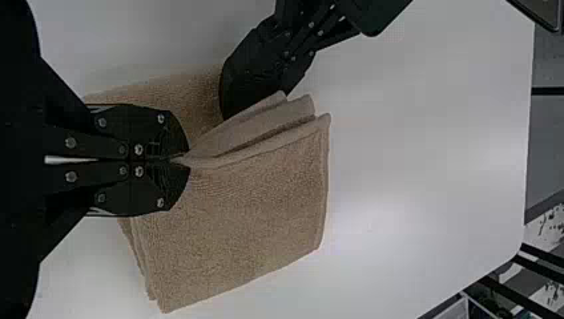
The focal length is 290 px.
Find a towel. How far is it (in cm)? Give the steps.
Location: (241, 225)
Edges: (197, 74), (255, 277)
Apparent span = sqrt((255 - 197)^2 + (277 - 74)^2) = 211 px
Physical span: about 21.7 cm
Distance = focal length * physical span / apparent span = 290 * 21.7 / 211 = 29.8 cm
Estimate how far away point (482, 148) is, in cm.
45.6
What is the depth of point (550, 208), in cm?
219.8
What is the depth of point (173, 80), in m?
0.266
